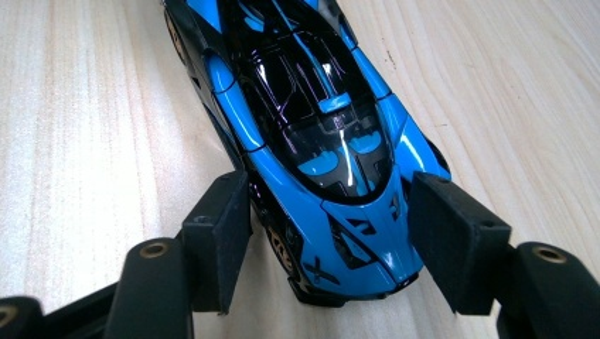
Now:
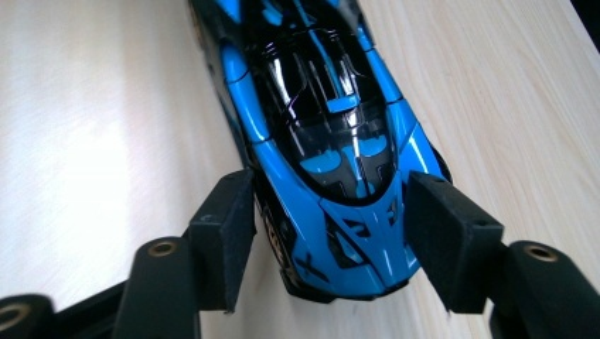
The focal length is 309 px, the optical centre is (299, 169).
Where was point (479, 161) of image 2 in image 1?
[518, 171]
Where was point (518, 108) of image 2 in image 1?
[562, 102]
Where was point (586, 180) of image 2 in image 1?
out of view
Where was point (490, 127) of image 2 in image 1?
[528, 128]
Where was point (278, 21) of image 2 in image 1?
moved
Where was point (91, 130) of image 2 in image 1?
out of view
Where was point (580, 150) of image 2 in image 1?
out of view
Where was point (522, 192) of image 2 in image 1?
[581, 209]
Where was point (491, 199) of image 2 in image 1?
[540, 221]
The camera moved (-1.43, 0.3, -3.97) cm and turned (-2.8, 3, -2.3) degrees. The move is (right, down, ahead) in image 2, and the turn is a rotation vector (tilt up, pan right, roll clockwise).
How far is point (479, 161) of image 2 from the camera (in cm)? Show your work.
In image 1: (518, 171)
Lens distortion: small
With the camera's turn undone = (518, 171) rotated by (2.8, -3, 2.3) degrees = (495, 164)
Shift in x = 495 - 479 = 16 px
Pixels from centre = 495 - 299 = 196 px
Depth = (focal length × move right - pixels from centre × move ahead) / shift = (309 × (-1.43) - 196 × (-3.97)) / 16 = (-441.87 - (-778.12)) / 16 = 336.25 / 16 = 21.0 cm
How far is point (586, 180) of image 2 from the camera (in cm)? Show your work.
In image 1: out of view, so can't triangulate
Estimated depth ≈ 23.3 cm
